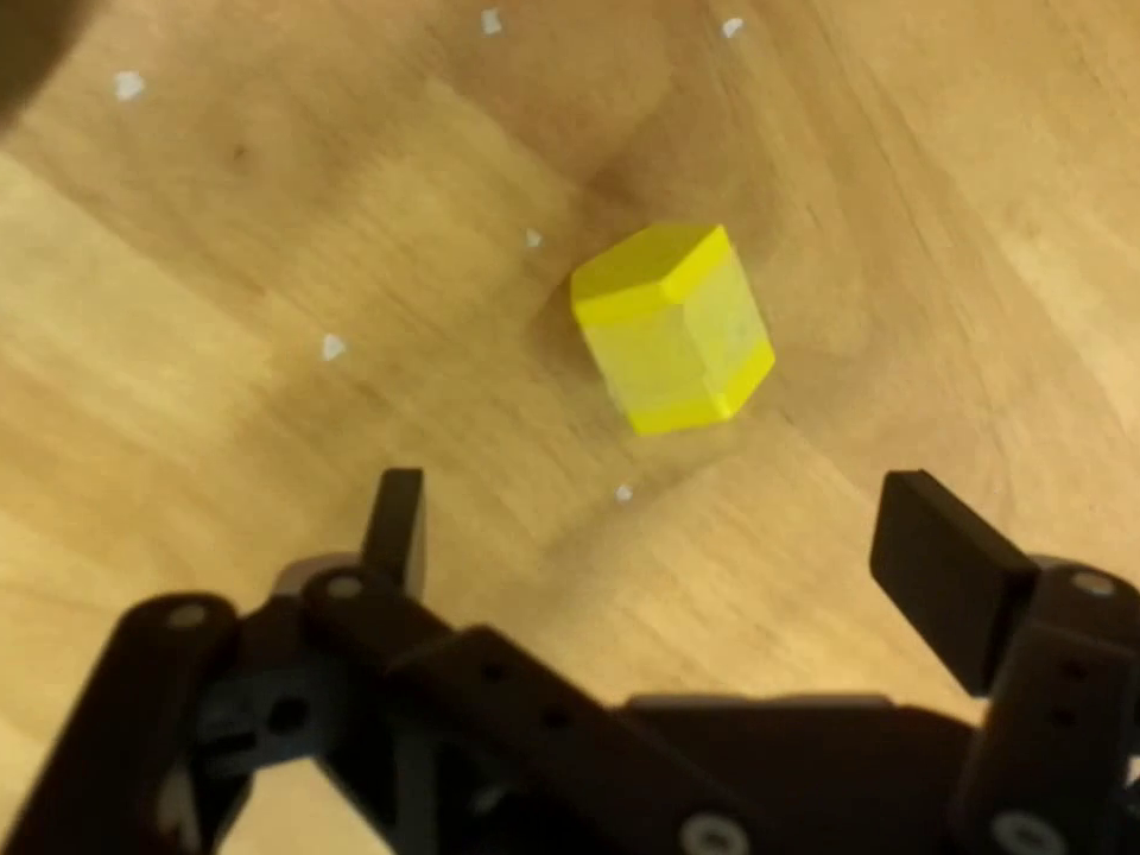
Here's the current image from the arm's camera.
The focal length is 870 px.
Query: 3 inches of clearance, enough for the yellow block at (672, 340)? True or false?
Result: True
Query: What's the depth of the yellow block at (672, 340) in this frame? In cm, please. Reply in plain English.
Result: The yellow block at (672, 340) appears at a camera distance of 19.8 centimeters.
